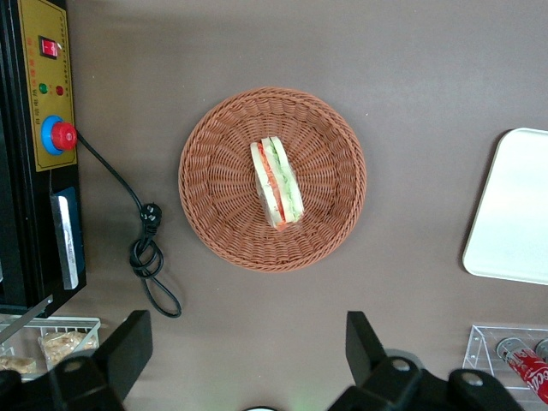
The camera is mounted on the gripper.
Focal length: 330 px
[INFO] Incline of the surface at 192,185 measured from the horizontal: 58°
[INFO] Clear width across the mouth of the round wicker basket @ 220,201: 10.8 in
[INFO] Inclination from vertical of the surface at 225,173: 86°
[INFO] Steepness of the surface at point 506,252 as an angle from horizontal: 0°
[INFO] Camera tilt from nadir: 14°
